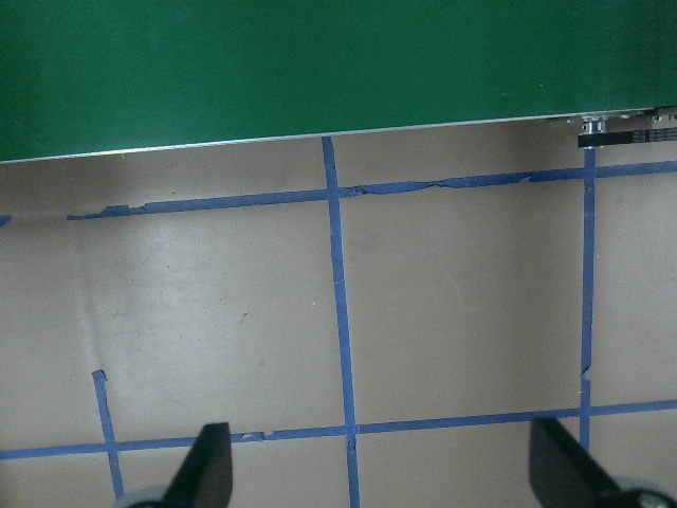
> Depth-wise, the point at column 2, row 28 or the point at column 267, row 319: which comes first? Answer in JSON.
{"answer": "point at column 2, row 28"}
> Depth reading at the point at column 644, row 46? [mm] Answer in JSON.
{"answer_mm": 368}
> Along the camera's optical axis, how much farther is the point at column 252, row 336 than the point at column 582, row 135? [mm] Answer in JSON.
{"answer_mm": 67}
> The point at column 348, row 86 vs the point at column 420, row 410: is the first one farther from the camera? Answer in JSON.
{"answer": false}
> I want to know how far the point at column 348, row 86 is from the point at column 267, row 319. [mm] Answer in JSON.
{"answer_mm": 233}
